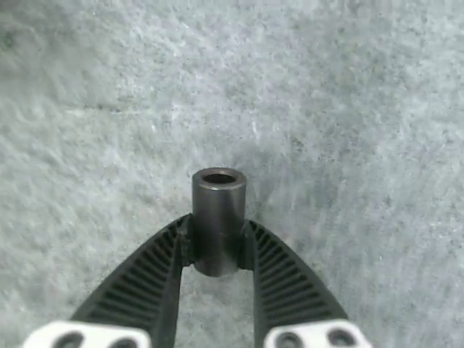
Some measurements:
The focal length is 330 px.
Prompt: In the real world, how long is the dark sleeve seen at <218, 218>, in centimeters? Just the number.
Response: 4.1

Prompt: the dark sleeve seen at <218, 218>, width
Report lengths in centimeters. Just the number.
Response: 1.9

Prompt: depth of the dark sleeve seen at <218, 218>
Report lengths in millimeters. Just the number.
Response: 114

